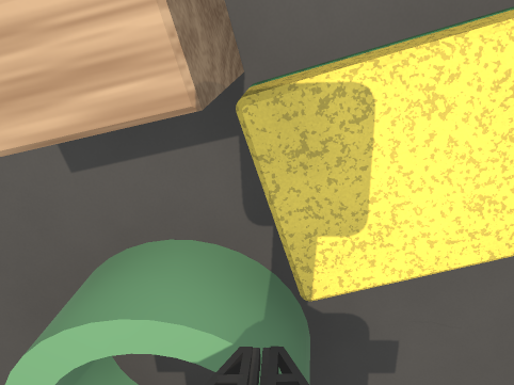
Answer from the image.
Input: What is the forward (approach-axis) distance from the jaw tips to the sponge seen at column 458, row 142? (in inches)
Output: 1.1 inches
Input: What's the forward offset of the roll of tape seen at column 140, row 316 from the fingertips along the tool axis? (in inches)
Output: 0.3 inches
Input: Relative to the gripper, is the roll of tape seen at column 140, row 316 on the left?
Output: yes
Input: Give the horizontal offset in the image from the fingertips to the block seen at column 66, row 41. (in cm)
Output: left by 3.1 centimetres
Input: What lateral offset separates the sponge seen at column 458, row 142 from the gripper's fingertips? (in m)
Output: right by 0.055 metres
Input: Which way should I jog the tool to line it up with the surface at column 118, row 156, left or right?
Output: left
